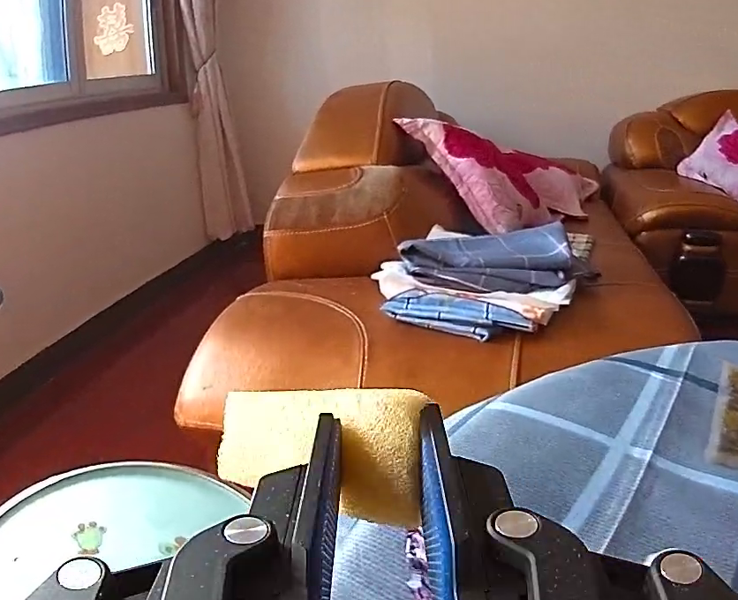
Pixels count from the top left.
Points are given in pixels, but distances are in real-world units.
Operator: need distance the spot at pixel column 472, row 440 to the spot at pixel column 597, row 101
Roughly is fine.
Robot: Approx. 97in.
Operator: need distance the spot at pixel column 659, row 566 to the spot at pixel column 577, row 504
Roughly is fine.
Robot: Approx. 9in.
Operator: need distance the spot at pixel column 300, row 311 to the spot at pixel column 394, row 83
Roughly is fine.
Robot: Approx. 41in.
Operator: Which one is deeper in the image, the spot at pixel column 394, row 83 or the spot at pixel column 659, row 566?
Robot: The spot at pixel column 394, row 83.
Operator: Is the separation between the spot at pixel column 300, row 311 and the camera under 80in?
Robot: Yes.
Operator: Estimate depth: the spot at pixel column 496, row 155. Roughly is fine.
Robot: Approx. 61in.
